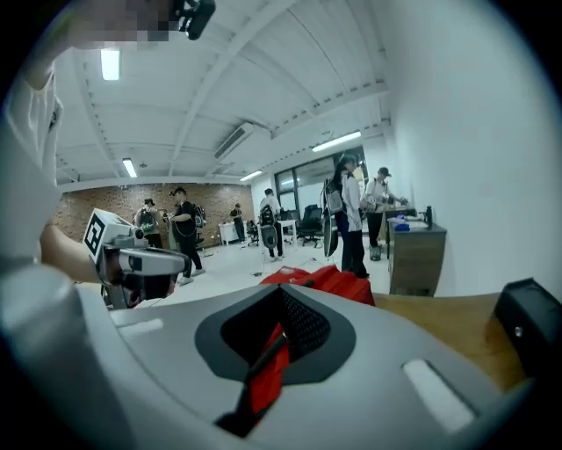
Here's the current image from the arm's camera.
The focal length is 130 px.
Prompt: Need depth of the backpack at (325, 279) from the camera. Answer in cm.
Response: 28.5 cm

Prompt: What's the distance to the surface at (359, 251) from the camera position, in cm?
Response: 127.6 cm

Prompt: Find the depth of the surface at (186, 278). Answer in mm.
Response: 1963 mm

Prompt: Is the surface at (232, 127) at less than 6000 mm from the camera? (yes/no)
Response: yes

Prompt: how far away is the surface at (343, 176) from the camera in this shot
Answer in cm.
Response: 125.7 cm

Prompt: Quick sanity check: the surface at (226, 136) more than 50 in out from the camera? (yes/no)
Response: yes

